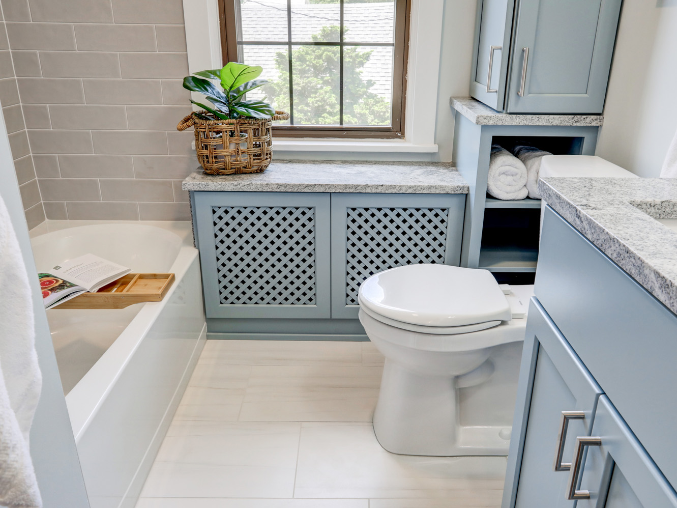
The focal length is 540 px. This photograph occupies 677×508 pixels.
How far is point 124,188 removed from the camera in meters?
2.44

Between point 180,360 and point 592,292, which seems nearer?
point 592,292

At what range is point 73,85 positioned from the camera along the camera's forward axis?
227 cm

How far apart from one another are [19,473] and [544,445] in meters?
0.85

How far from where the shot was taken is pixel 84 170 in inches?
94.7

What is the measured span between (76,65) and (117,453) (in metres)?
1.61

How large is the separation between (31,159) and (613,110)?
232 centimetres

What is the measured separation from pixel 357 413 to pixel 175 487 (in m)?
0.62

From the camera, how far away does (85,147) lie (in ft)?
7.76

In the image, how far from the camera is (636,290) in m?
0.69

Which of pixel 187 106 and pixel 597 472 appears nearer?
pixel 597 472

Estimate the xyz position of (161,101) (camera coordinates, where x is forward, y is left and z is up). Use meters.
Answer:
(2.29, 0.74, 0.64)

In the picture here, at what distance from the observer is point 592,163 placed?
171 cm

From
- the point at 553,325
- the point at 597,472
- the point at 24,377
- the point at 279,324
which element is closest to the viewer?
the point at 24,377

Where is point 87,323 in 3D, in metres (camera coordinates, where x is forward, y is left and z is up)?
(2.10, 0.96, -0.27)

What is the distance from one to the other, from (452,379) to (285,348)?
2.75 feet

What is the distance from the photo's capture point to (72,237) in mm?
2334

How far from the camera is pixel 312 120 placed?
241 centimetres

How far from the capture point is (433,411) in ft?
5.47

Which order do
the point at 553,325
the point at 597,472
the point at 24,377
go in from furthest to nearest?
the point at 553,325 > the point at 597,472 > the point at 24,377

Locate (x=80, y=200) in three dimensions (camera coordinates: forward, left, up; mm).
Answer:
(2462, 1159, 241)

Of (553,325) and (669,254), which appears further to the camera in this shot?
(553,325)
